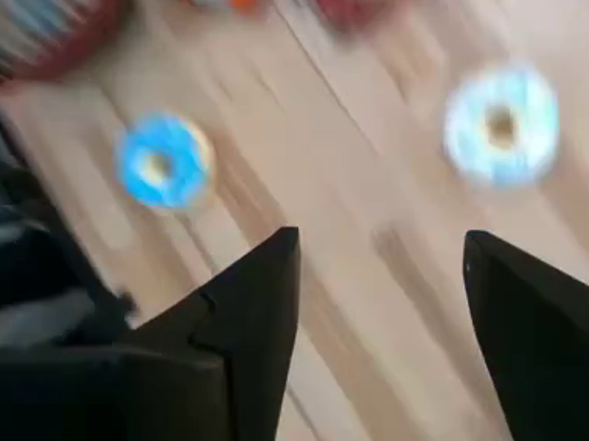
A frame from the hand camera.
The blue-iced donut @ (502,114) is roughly 7.8cm across.
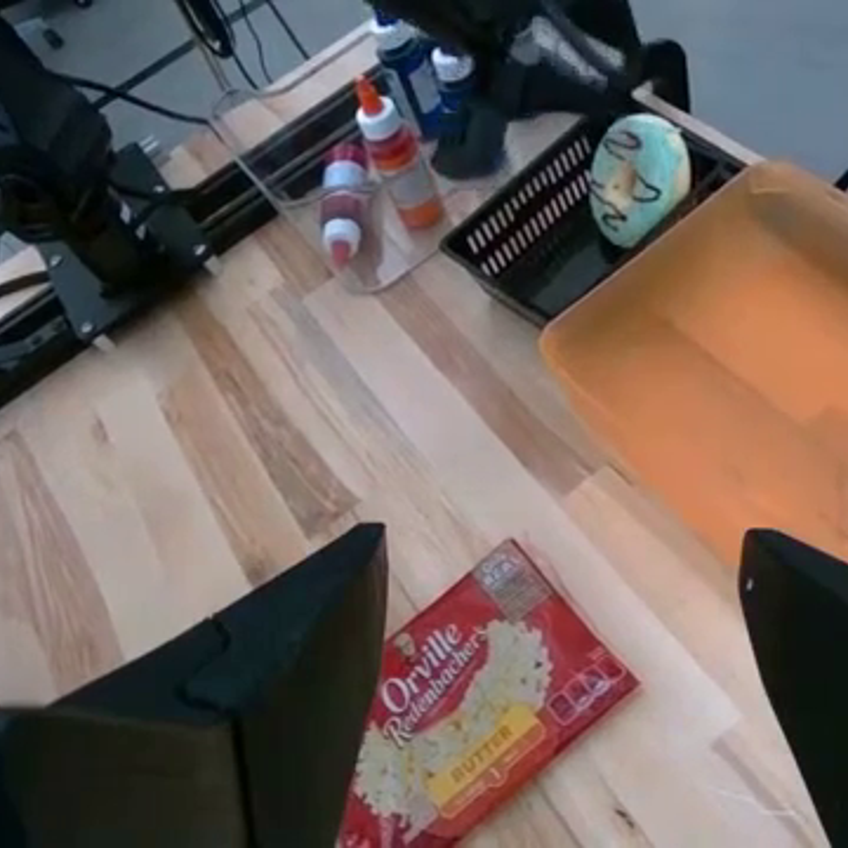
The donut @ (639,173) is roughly 7.5cm across.
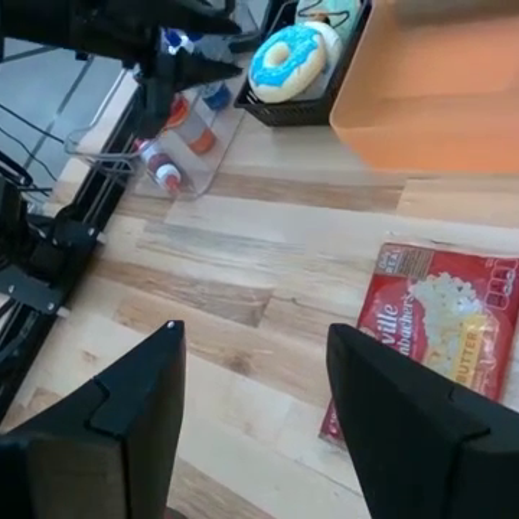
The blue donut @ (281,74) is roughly 8.2cm across.
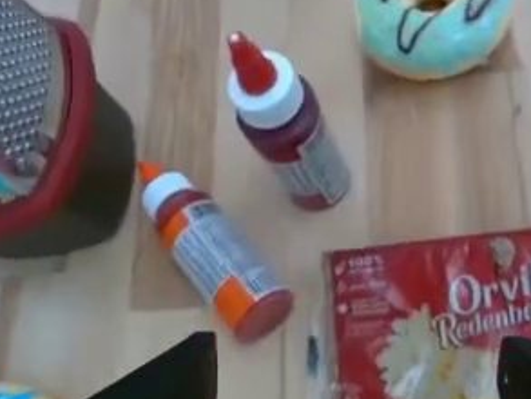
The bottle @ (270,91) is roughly 3.3cm across.
